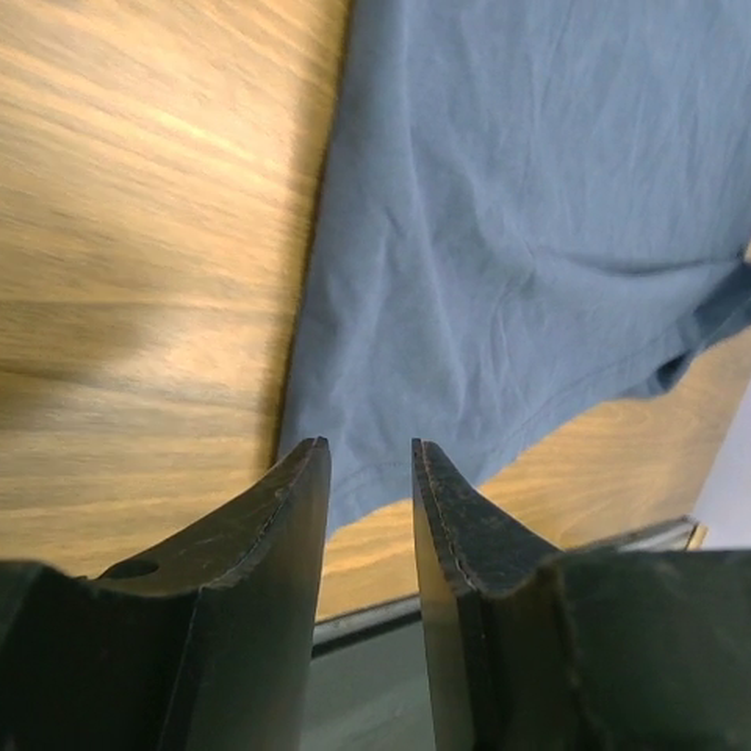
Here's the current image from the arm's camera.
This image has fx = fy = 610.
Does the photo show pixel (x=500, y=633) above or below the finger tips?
below
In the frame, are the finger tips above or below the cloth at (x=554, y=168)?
below
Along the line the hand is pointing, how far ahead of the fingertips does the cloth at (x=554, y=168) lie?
0.158 m
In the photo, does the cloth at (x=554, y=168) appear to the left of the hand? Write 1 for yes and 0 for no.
0
